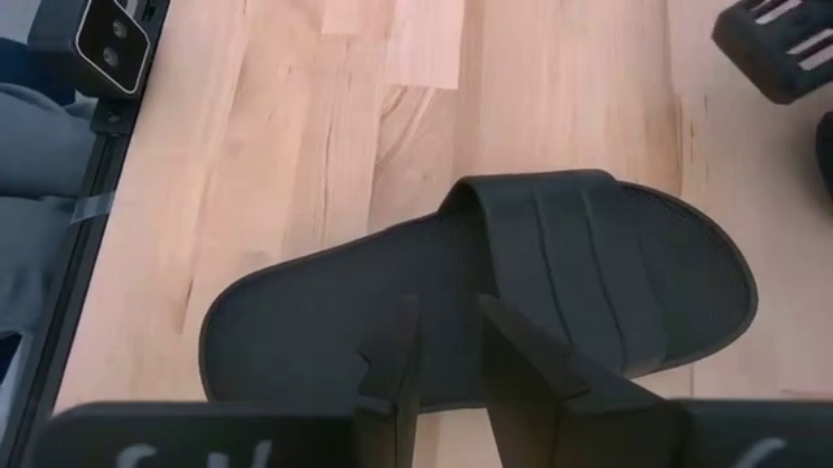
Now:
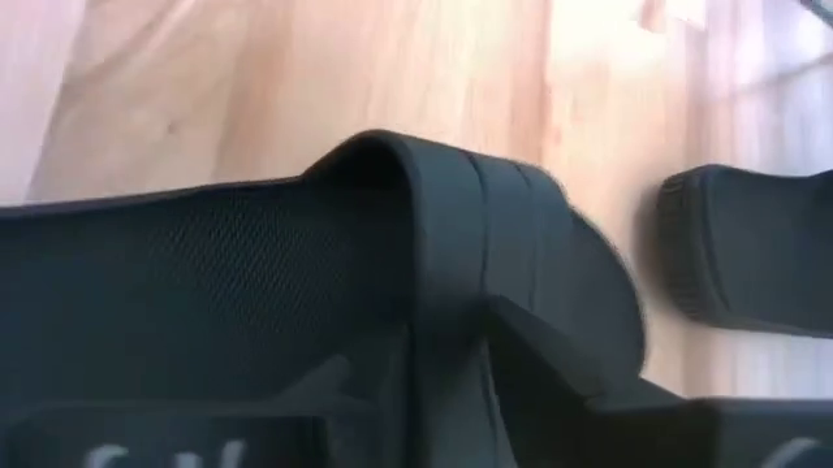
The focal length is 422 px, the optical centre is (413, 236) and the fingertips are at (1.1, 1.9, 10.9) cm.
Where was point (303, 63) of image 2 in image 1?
[490, 123]
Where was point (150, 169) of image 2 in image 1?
[418, 201]
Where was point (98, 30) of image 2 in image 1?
[385, 135]
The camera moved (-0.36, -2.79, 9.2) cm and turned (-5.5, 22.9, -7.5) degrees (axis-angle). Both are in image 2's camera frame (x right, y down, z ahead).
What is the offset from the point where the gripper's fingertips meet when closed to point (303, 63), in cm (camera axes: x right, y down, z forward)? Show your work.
Match in image 1: (490, 123)
Lens distortion: small
Corrected for the turn = (490, 123) rotated by (5.5, -22.9, 7.5) degrees = (337, 78)
Parallax in x = 337 - 303 = 34 px
Pixels from centre = 337 - 413 = -76 px
Depth = (focal length × move right - pixels from centre × move ahead) / parallax = (422 × (-0.36) - (-76) × 9.2) / 34 = (-151.92 - (-699.2)) / 34 = 547.28 / 34 = 16.1 cm
Right of the camera = (x - centre x) × depth / focal length = (303 - 413) × 16.1 / 422 = -4.2 cm
Down from the camera = (y - centre y) × depth / focal length = (63 - 236) × 16.1 / 422 = -6.6 cm
From the fingertips = (right, down, depth) - fingertips = (-4.2, -6.6, 16.1) - (1.1, 1.9, 10.9) = (-5.3, -8.5, 5.2) cm
Between the fingers? no
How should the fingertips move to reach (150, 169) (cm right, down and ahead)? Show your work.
Match in image 1: (418, 201)
Lens distortion: small
Corrected for the turn = (418, 201) rotated by (5.5, -22.9, 7.5) degrees = (248, 144)
Parallax in x = 248 - 150 = 98 px
Pixels from centre = 248 - 413 = -165 px
Depth = (focal length × move right - pixels from centre × move ahead) / parallax = (422 × (-0.36) - (-165) × 9.2) / 98 = (-151.92 - (-1518)) / 98 = 1366.08 / 98 = 13.9 cm
Right of the camera = (x - centre x) × depth / focal length = (150 - 413) × 13.9 / 422 = -8.7 cm
Down from the camera = (y - centre y) × depth / focal length = (169 - 236) × 13.9 / 422 = -2.2 cm
From the fingertips = (right, down, depth) - fingertips = (-8.7, -2.2, 13.9) - (1.1, 1.9, 10.9) = (-9.8, -4.1, 3.0) cm
Between the fingers? no
